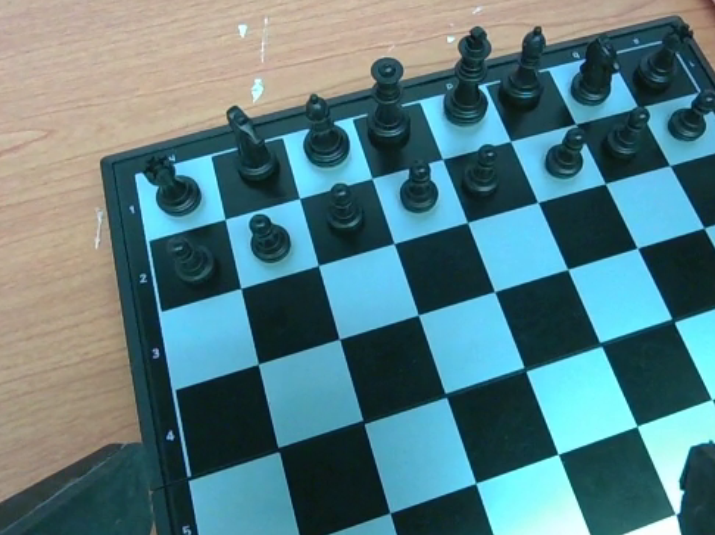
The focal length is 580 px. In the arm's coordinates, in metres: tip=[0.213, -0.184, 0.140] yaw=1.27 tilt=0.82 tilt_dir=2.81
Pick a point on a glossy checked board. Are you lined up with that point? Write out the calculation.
Glossy checked board: at (433, 418)
Going straight down, the gripper lands at: (403, 493)
Offset right in the picture ≈ 0.010 m
Offset up in the picture ≈ 0.025 m
Picture right, in the arm's axes = (cos(yaw), sin(yaw)) = (cos(1.27), sin(1.27)) = (0.296, 0.955)
Picture up, in the arm's axes = (-sin(yaw), cos(yaw)) = (-0.955, 0.296)
Move = offset right × picture right + offset up × picture up = 0.010 × (0.296, 0.955) + 0.025 × (-0.955, 0.296) = (-0.021, 0.017) m
Goal = tip + move = (0.213, -0.184) + (-0.021, 0.017) = (0.192, -0.167) m
Distance to move = √((-0.021)² + 0.017²) = 0.027 m
Lined up (within 0.02 m)? 0.027 ≥ 0.02, so no
